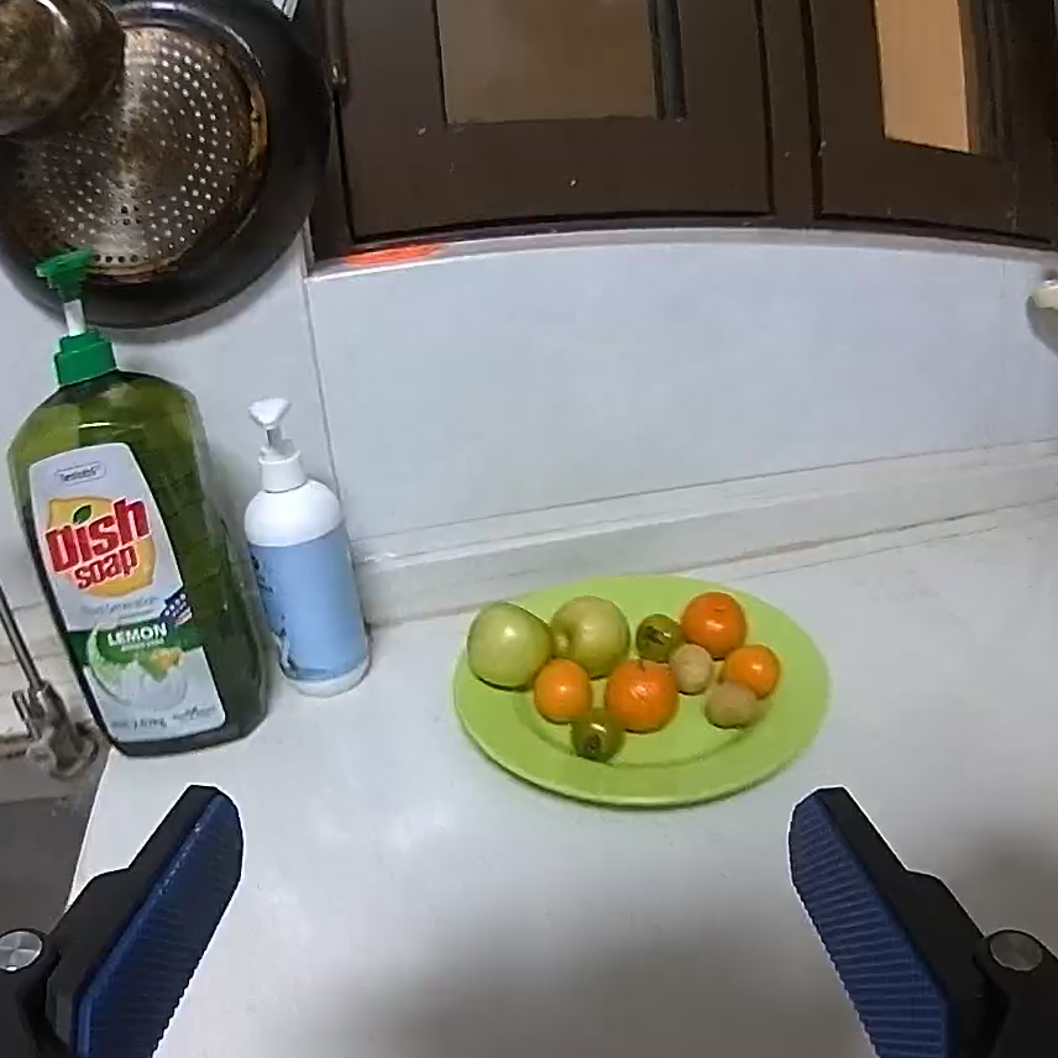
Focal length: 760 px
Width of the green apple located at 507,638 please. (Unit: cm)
around 4.6 cm
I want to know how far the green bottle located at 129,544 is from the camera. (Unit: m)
around 0.360 m
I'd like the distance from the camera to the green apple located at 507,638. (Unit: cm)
around 43.2 cm
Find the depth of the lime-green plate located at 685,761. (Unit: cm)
around 38.8 cm
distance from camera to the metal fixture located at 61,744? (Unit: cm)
around 43.5 cm
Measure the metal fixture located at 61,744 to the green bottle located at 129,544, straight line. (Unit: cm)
around 17.9 cm
